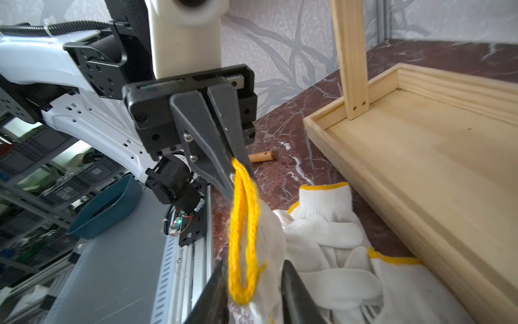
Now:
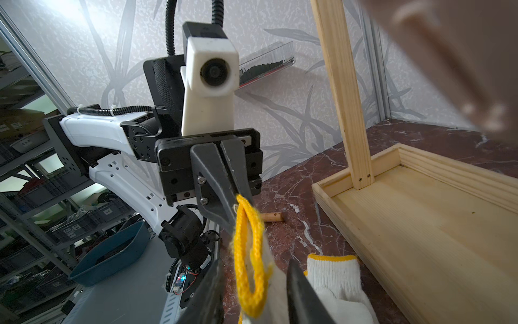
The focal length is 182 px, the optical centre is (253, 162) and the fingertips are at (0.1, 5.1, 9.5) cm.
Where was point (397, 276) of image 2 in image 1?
[388, 194]
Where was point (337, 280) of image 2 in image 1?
[329, 206]
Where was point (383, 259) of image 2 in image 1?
[376, 181]
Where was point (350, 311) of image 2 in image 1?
[341, 231]
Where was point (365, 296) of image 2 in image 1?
[355, 216]
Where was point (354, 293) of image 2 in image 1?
[345, 215]
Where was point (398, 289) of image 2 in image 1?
[390, 206]
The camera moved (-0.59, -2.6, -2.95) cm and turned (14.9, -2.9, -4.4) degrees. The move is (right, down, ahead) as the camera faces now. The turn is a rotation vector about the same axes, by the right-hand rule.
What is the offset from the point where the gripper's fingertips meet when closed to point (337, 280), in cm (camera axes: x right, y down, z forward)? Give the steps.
In image 1: (329, 206)
Lens distortion: small, but non-square pixels can throw off triangulation
Estimated depth ≈ 26.3 cm
Right of the camera ≈ 12.2 cm
Down from the camera ≈ 15.8 cm
Offset = (right, down, depth) - fingertips = (12.2, 15.8, 26.3) - (0.1, 5.1, 9.5) = (12.1, 10.7, 16.8) cm
Would the fingertips close on that exact spot? no
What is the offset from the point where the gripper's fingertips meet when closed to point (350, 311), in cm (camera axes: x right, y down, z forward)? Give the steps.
In image 1: (341, 231)
Lens distortion: small, but non-square pixels can throw off triangulation
Estimated depth ≈ 22.7 cm
Right of the camera ≈ 12.2 cm
Down from the camera ≈ 17.2 cm
Offset = (right, down, depth) - fingertips = (12.2, 17.2, 22.7) - (0.1, 5.1, 9.5) = (12.1, 12.1, 13.2) cm
Would the fingertips close on that exact spot? no
